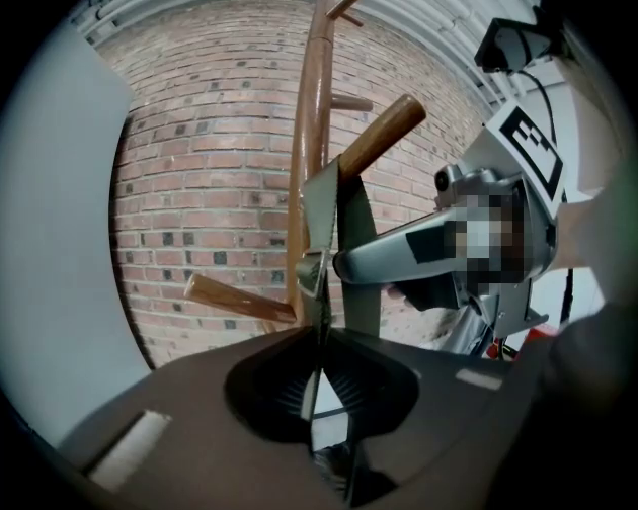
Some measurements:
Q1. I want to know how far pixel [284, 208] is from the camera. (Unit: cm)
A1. about 43.4 centimeters

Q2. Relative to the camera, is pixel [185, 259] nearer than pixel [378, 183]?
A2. yep

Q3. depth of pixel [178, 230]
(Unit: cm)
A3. about 36.2 centimeters

